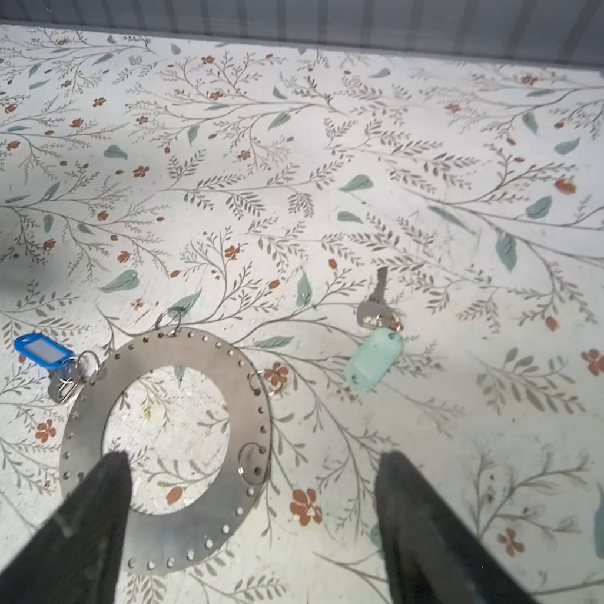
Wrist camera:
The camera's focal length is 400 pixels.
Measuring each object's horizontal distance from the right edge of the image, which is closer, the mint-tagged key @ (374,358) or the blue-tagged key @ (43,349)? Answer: the mint-tagged key
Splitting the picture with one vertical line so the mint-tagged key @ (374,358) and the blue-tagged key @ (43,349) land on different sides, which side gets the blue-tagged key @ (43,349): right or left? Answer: left
